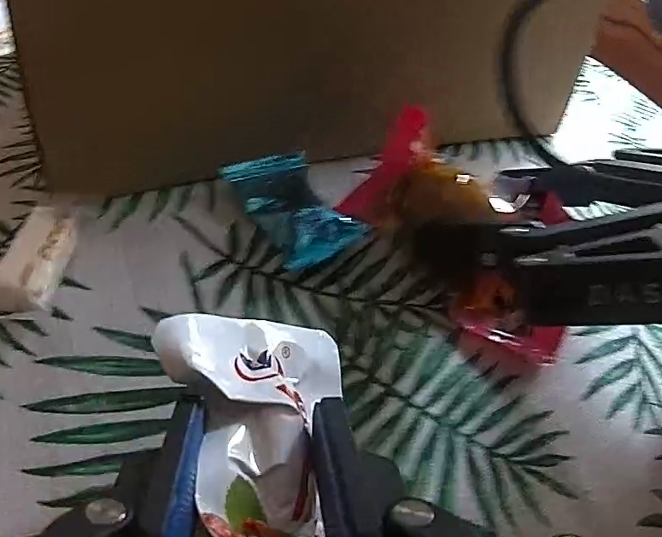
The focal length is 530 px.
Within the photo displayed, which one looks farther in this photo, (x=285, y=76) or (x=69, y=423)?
(x=285, y=76)

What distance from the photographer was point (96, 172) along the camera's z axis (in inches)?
7.93

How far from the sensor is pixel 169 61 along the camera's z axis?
0.179 meters

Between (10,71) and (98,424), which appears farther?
(10,71)

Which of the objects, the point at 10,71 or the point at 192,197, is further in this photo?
the point at 10,71

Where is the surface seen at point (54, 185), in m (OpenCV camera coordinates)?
(-0.114, -0.035, 0.196)

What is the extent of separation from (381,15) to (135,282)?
14.6 cm

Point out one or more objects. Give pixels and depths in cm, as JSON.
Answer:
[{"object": "teal wrapper", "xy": [295, 214], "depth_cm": 19.9}, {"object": "open cardboard box", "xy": [270, 52], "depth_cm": 19.5}, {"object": "white candy bar", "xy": [35, 261], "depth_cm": 16.7}]

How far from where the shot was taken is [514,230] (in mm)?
164

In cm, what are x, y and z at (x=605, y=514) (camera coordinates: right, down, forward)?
(9.4, 8.0, 14.4)

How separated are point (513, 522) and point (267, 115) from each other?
18.2 cm

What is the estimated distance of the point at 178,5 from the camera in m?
0.164

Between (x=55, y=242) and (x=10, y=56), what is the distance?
9.46 inches

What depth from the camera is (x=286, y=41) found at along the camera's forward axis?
194 millimetres

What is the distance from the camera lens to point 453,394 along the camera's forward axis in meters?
0.171

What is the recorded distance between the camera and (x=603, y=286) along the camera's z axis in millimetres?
126

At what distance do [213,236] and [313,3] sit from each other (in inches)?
3.99

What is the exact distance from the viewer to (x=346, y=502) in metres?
0.081
